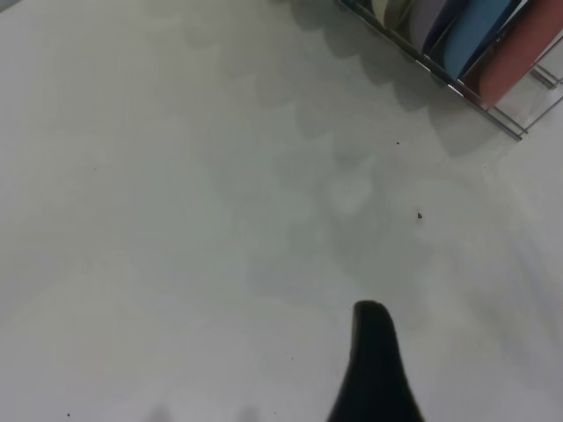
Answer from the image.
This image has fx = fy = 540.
distance from camera to the table @ <177, 221> (cm): 37
distance from camera to point <47, 68> (cm): 39
distance from camera to point <25, 70> (cm): 38
